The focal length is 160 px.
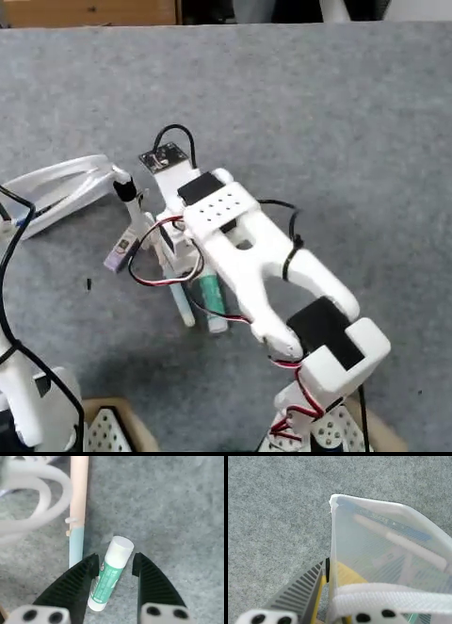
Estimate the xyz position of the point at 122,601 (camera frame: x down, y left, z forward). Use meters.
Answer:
(0.071, -0.014, 0.178)

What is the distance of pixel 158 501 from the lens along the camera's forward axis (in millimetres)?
126

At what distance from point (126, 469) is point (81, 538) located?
0.066m

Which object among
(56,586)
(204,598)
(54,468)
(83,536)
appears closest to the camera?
(56,586)

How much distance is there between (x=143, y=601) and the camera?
84 mm

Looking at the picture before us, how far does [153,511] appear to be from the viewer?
0.426 ft

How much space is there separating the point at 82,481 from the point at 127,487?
0.034 m

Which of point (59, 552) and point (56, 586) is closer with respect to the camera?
point (56, 586)

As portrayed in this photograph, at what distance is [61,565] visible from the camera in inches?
6.18

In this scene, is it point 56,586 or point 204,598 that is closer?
point 56,586

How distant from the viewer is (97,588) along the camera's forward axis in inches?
5.94

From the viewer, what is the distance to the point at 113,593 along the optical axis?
0.173 metres

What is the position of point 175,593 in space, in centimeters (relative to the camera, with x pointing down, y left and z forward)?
(3.0, -3.5, 8.7)

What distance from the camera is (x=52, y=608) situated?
0.251ft

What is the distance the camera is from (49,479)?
4.85 inches

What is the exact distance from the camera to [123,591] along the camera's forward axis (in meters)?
0.171

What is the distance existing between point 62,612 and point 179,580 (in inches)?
4.96

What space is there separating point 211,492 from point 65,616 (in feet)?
0.423

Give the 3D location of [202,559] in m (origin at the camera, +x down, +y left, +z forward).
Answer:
(0.019, -0.086, 0.148)

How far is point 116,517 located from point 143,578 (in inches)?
2.19

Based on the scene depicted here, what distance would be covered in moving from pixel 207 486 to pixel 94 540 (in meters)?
0.100

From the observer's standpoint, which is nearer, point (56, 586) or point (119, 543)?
point (56, 586)

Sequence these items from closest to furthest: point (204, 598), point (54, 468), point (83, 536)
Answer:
point (54, 468), point (83, 536), point (204, 598)
